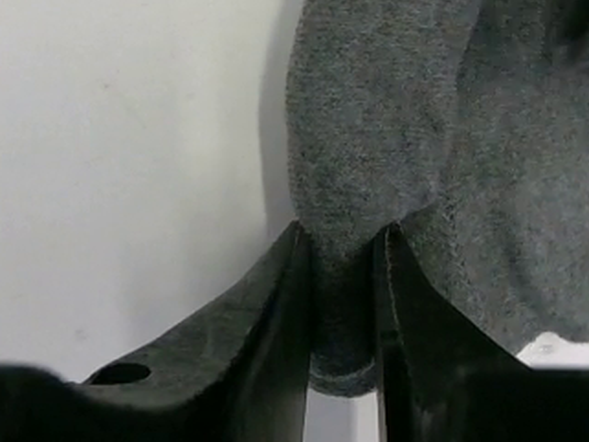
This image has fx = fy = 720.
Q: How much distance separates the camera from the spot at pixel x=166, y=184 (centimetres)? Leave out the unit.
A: 14.9
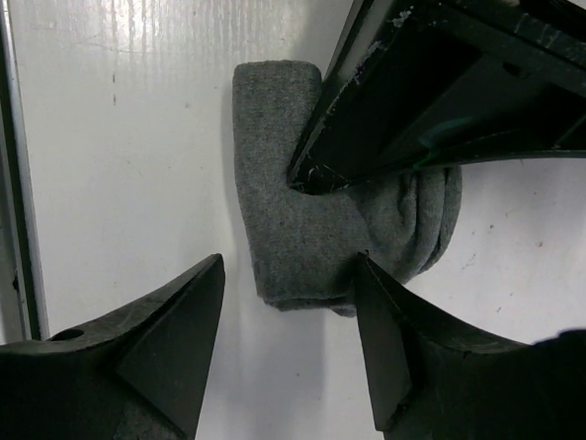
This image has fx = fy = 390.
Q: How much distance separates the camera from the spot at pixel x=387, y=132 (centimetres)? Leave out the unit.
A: 11.7
